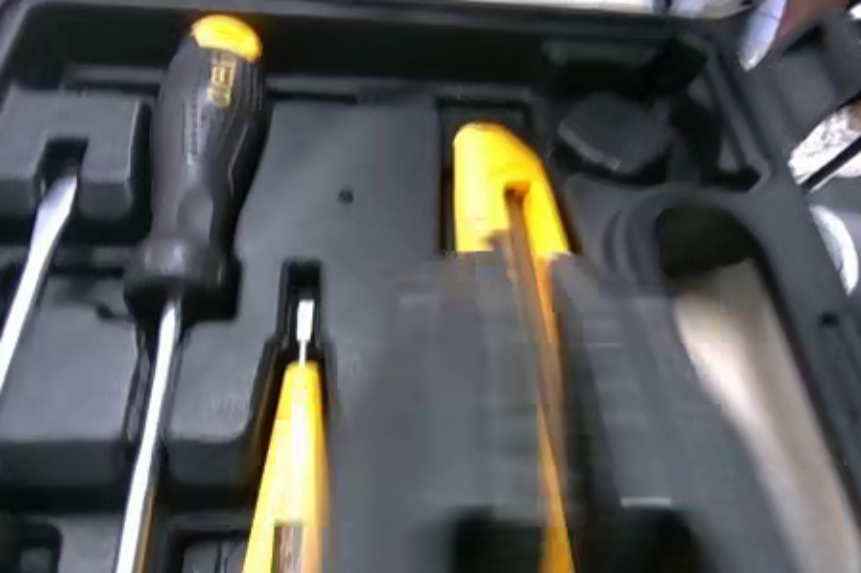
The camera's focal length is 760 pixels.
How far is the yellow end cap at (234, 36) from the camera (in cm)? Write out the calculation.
Actual size ~ 1.6 cm
Edges: (195, 25), (261, 45)
Apparent size = sqrt((261 - 195)**2 + (45 - 25)**2) = 69 px
Depth = focal length * actual size / apparent size = 760 * 1.6 / 69 = 17.6 cm
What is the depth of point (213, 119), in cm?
17.0
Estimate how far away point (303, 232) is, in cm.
15.4
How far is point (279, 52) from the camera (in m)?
0.198
